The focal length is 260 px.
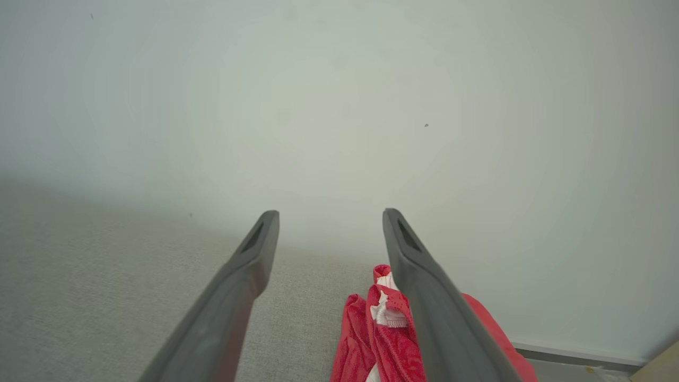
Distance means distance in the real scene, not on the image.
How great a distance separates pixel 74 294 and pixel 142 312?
7.2cm

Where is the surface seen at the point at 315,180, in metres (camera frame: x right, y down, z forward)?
(-0.046, -0.057, 0.493)

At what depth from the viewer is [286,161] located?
48.0 centimetres

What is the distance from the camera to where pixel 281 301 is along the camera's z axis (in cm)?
29.6

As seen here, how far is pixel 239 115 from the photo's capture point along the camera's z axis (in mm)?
449

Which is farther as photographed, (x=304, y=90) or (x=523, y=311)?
(x=523, y=311)

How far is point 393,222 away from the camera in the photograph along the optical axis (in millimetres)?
102

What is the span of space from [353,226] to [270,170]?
19.7 centimetres

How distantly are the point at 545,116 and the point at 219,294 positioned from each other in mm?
548

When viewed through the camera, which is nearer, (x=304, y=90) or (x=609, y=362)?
(x=304, y=90)

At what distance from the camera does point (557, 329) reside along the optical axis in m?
0.63

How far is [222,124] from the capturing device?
457 mm

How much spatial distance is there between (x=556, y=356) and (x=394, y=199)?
0.65 m

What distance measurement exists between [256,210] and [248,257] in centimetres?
46.9

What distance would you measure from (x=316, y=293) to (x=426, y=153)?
0.31 meters

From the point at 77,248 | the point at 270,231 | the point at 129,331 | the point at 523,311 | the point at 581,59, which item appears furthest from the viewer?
the point at 523,311

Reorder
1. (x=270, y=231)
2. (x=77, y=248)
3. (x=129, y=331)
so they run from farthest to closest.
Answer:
(x=77, y=248) → (x=129, y=331) → (x=270, y=231)

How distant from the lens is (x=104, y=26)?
0.40 metres

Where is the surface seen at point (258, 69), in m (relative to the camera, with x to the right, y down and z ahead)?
(-0.132, -0.228, 0.416)

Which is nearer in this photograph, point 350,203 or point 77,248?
point 77,248

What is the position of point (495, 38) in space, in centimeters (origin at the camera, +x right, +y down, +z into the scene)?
(23.5, -25.8, 38.1)

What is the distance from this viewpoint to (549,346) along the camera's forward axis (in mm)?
658

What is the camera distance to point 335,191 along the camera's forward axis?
1.648ft
